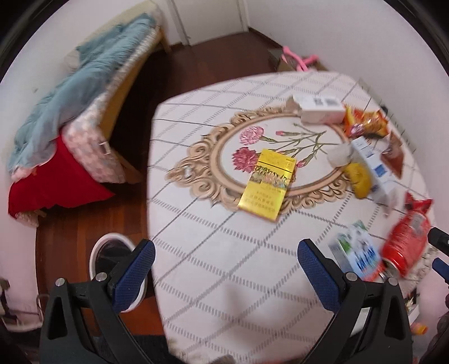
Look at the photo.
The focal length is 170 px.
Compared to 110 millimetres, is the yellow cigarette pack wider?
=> No
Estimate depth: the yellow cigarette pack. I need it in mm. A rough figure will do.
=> About 230 millimetres
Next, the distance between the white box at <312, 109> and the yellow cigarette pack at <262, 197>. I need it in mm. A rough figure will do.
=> About 185 millimetres
